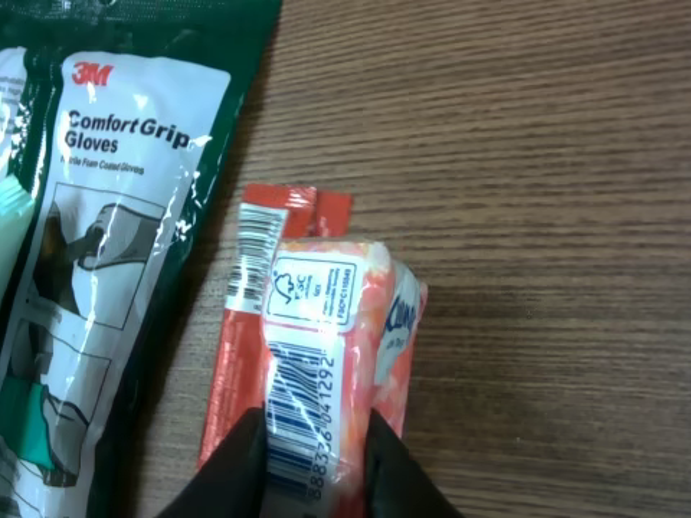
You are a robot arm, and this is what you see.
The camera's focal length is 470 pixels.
If I'm looking through this camera, how far away is the point at (546, 302)? I need it in centimeters. Just the number. 12.4
Depth reading at the point at (445, 482)? I need it in centimeters. Just the number. 12.4
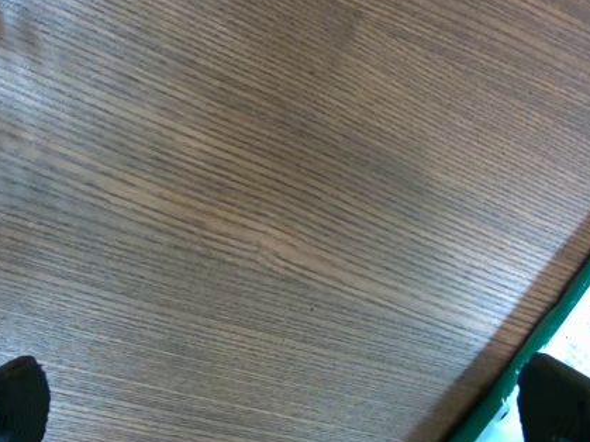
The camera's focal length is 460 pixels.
If I'm looking through this camera, how far away is the point at (78, 366)? I need it in centimeters. Just the number. 16.6
Depth reading at the point at (86, 185)? I need it in centimeters. Just the number. 15.8
